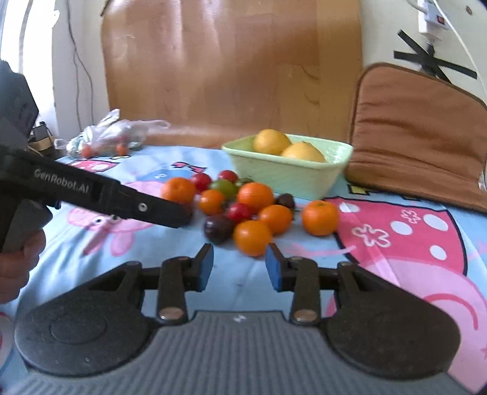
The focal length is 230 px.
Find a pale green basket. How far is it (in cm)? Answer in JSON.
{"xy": [289, 175], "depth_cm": 26.7}
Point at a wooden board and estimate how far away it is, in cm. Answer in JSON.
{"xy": [231, 67], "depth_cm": 45.1}
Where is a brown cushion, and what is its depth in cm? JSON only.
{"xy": [420, 137], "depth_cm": 34.3}
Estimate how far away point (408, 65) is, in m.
0.30
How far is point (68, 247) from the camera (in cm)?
19.3
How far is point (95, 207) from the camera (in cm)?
10.4
